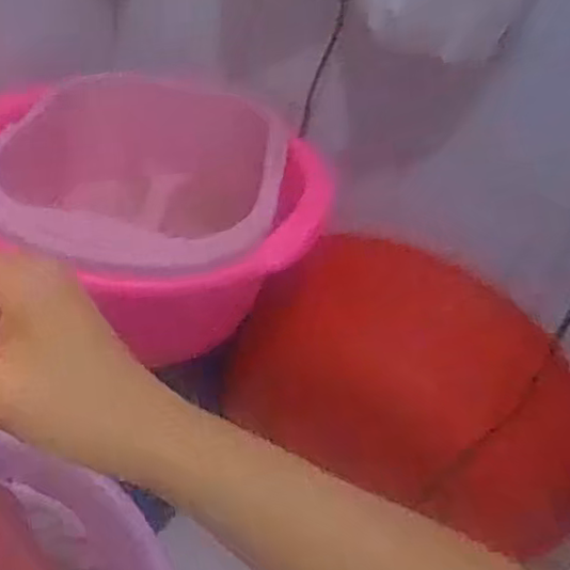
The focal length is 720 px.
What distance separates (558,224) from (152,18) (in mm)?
579

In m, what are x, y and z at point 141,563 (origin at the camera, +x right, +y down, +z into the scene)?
(-0.134, 0.243, 0.667)

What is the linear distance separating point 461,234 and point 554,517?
1.099 ft

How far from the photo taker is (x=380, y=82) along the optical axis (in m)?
0.866

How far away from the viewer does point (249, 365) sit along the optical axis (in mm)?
915

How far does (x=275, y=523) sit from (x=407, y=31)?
20.11 inches

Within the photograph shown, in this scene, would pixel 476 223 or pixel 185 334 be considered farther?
pixel 476 223

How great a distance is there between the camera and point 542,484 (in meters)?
0.936

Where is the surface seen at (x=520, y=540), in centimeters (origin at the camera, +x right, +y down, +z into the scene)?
(25.3, 28.2, 95.5)

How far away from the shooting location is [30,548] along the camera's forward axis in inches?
27.14

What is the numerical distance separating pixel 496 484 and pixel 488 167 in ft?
1.204

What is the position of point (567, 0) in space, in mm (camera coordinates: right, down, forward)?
(269, -284, 743)

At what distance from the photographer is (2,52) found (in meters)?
0.845

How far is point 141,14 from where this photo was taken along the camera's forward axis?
38.44 inches

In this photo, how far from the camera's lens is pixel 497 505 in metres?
0.943

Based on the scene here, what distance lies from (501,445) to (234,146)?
471 mm

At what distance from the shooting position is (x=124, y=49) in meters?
1.015

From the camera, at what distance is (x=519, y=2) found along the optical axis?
0.666 meters

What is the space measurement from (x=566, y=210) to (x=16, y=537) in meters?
0.655
